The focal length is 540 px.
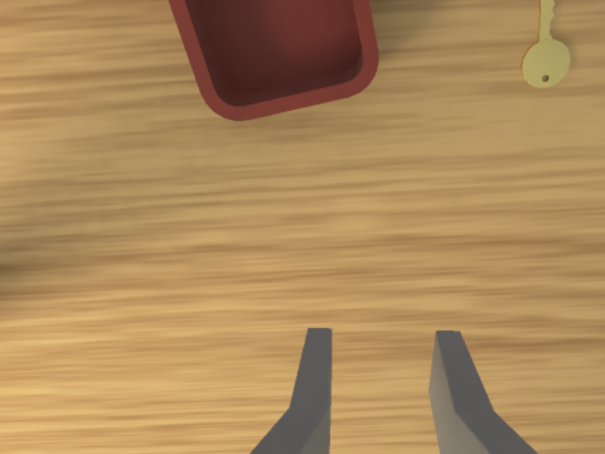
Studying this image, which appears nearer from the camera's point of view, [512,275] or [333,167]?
[333,167]

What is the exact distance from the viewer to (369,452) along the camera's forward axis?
1.523 feet

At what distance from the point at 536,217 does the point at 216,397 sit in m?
0.28

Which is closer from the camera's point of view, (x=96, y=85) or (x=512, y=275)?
(x=96, y=85)

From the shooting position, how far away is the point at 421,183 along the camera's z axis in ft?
1.13

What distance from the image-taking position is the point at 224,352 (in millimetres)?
421

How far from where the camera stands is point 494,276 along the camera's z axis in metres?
0.38

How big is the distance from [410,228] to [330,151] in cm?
7.6

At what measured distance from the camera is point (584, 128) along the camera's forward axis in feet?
1.05

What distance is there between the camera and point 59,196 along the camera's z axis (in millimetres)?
366

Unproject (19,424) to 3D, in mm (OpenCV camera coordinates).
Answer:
(-236, 165, 469)

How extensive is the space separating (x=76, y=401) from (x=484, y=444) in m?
0.43

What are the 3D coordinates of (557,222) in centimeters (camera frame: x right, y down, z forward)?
(17.0, -0.3, 35.2)

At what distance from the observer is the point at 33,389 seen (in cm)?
44.9

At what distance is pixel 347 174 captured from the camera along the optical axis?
346 mm

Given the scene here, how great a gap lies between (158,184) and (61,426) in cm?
25.0
